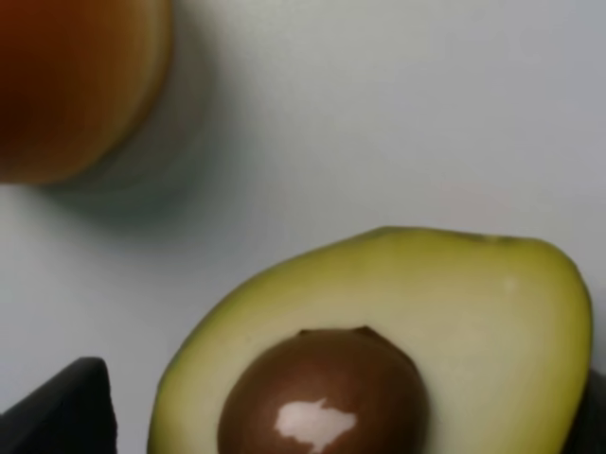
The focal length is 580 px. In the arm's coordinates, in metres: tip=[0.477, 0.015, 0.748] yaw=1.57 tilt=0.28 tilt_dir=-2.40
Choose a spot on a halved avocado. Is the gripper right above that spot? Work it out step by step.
Halved avocado: pixel (379, 340)
Spot straight below the gripper: (317, 371)
Error right in the image ≈ 0.013 m
Error up in the image ≈ 0.013 m
Image right, in the arm's axes = (cos(yaw), sin(yaw)) = (cos(1.57), sin(1.57)) = (0.001, 1.000)
Image up, in the arm's axes = (-sin(yaw), cos(yaw)) = (-1.000, 0.001)
Move = error right * image right + error up * image up = 0.013 * (0.001, 1.000) + 0.013 * (-1.000, 0.001) = (-0.013, 0.013) m
Target = tip + move = (0.477, 0.015) + (-0.013, 0.013) = (0.464, 0.028) m
Distance to move = sqrt((-0.013)^2 + 0.013^2) = 0.018 m
Lined up (within 0.02 m)? 0.018 < 0.02, so yes
